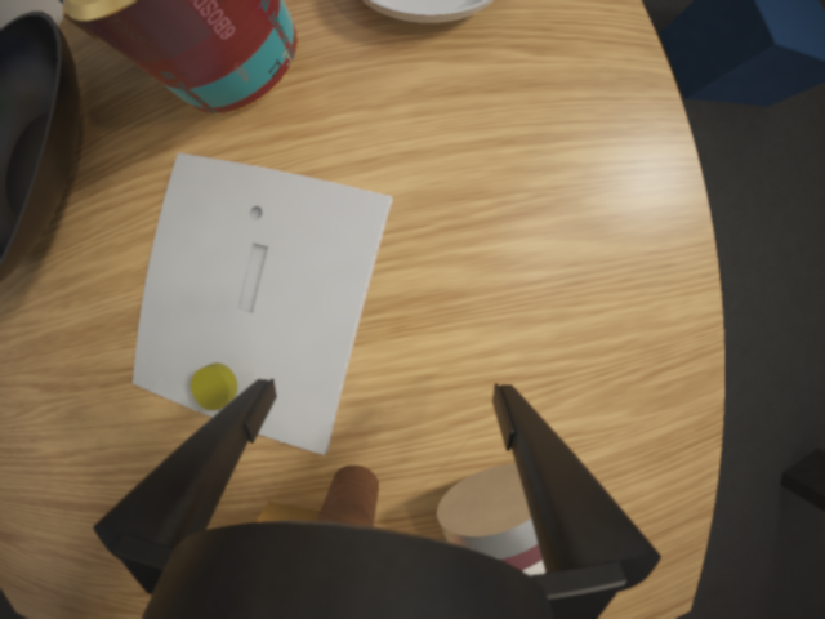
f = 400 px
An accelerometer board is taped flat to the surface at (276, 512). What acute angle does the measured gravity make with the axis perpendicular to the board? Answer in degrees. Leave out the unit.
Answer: 90
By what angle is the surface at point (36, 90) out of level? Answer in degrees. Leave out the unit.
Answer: 36
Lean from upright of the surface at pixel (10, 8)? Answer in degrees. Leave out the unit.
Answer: 3
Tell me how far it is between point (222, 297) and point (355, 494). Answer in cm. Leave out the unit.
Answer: 11
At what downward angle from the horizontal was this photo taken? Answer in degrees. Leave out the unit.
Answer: 85
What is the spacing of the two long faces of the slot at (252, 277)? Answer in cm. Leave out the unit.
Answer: 1
